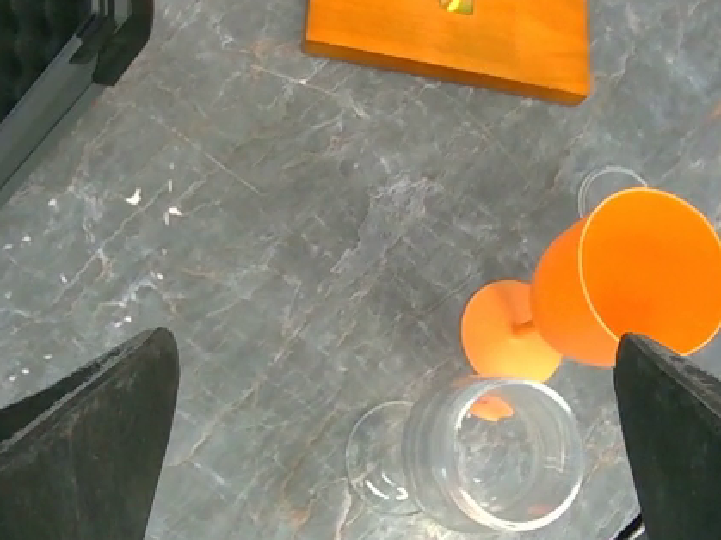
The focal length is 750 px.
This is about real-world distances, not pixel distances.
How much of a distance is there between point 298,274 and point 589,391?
0.211 meters

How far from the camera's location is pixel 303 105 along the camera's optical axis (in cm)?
50.7

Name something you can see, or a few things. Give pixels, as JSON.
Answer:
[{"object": "clear wine glass", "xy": [494, 451]}]

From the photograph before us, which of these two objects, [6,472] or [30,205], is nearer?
[6,472]

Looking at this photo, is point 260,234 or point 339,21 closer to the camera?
point 260,234

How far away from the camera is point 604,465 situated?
0.486 metres

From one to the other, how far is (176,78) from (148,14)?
0.176m

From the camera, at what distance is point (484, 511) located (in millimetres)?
287

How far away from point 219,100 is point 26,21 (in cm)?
17.4

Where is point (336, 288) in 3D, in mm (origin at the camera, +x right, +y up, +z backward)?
(-15, -11, -478)

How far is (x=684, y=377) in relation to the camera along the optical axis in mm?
114

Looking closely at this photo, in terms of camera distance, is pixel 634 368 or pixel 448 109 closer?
pixel 634 368

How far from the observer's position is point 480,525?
0.291 m

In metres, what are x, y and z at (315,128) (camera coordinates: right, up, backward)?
(-0.029, 0.096, -0.504)

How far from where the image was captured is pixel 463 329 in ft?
1.601

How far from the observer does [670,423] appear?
0.115 m

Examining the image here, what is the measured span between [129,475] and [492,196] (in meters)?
0.426

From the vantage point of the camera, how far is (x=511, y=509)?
291 mm
